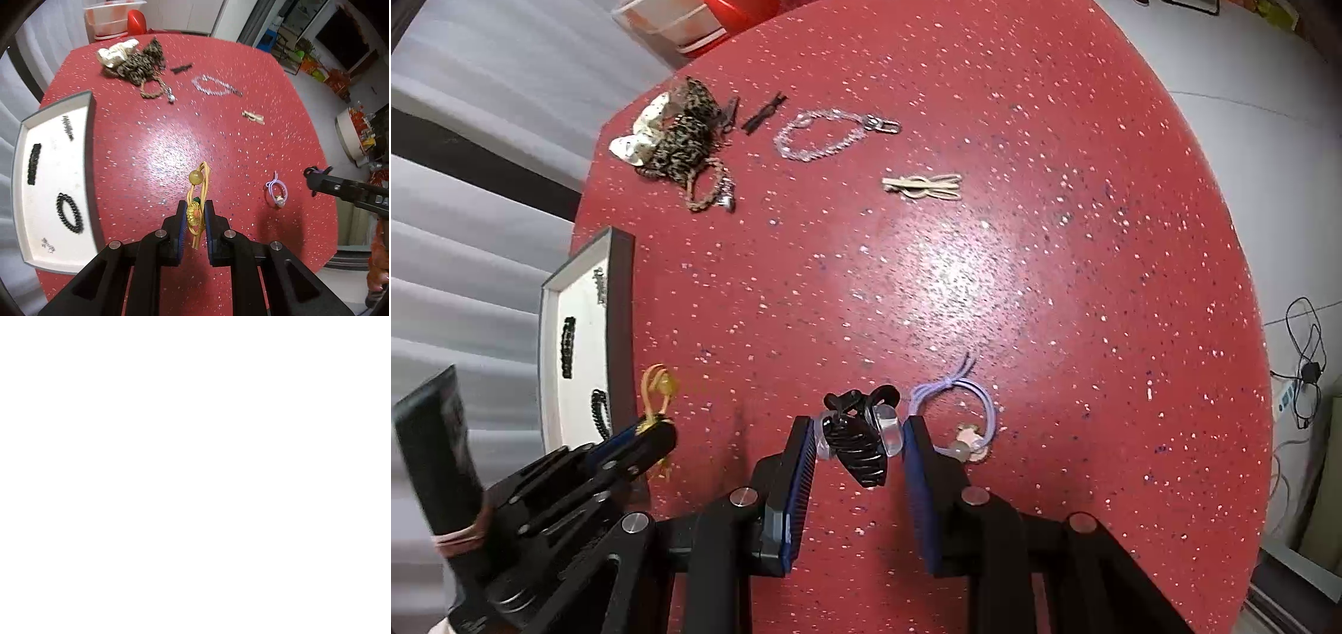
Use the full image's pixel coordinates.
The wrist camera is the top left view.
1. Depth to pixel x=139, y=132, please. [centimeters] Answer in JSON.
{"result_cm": 22.9}
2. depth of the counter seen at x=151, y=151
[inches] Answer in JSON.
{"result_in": 8.9}
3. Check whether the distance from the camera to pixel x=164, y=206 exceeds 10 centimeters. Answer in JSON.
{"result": true}
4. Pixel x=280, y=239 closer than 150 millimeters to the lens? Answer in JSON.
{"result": false}
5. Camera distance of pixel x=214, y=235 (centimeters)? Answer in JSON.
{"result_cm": 8.3}
